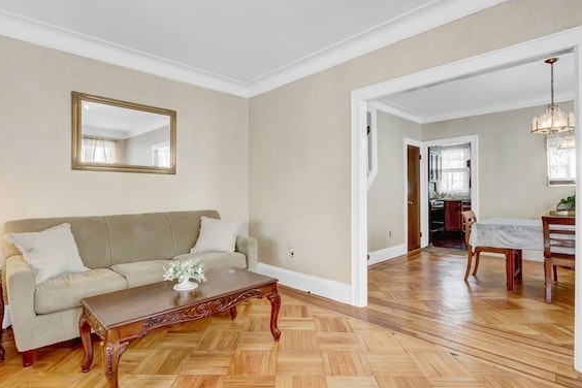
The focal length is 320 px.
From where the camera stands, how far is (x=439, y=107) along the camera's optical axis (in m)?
5.56

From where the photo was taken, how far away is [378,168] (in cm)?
525

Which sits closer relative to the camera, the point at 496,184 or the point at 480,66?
the point at 480,66

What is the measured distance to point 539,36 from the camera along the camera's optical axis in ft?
7.03

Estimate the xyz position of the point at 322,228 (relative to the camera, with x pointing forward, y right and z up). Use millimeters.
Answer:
(3581, 353, -390)

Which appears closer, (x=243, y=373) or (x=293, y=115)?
(x=243, y=373)

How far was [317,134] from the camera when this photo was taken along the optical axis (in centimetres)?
362

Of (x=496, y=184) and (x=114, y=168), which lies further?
(x=496, y=184)

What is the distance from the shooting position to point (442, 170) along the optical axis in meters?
8.23

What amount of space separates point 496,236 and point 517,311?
3.26ft

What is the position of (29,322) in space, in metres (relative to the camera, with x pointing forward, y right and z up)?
(2.07, -1.73, -0.85)

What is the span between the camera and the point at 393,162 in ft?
18.3

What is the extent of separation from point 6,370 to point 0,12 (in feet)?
9.04

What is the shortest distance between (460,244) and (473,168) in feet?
6.27

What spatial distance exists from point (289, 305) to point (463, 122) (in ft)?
15.8

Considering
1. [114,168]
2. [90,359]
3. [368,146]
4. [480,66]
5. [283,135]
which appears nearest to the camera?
[90,359]

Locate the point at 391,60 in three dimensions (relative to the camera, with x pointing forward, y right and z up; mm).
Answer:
(2937, 923, 1228)

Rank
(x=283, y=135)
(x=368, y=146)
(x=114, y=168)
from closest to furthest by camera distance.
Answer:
(x=114, y=168) → (x=283, y=135) → (x=368, y=146)

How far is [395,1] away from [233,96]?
95.8 inches

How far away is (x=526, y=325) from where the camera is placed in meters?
2.70

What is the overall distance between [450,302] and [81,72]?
435cm

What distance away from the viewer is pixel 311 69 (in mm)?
3645

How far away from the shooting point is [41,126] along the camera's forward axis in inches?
113
